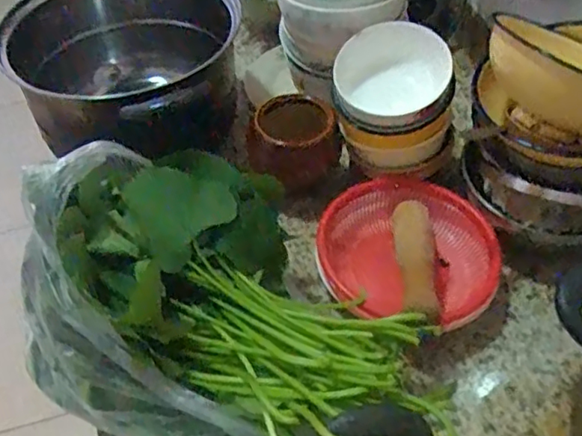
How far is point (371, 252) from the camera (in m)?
0.57
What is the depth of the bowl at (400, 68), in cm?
61.1
